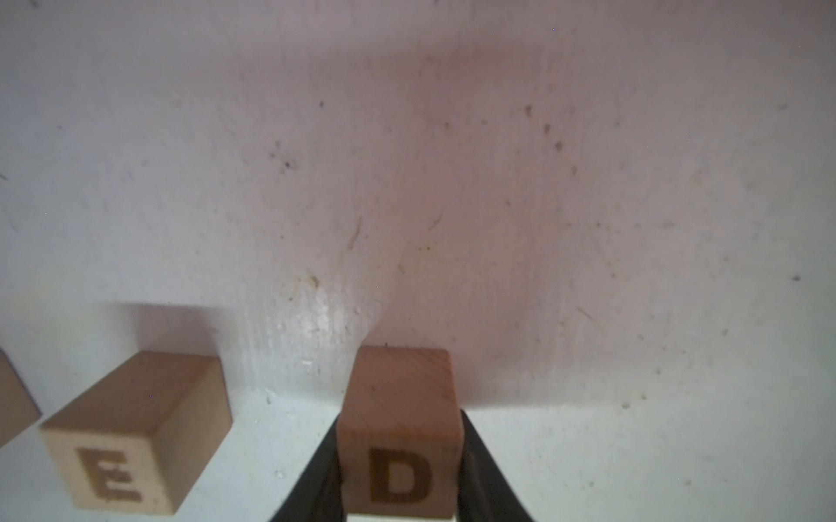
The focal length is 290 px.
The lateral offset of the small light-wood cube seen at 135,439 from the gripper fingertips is 2.8 inches left.
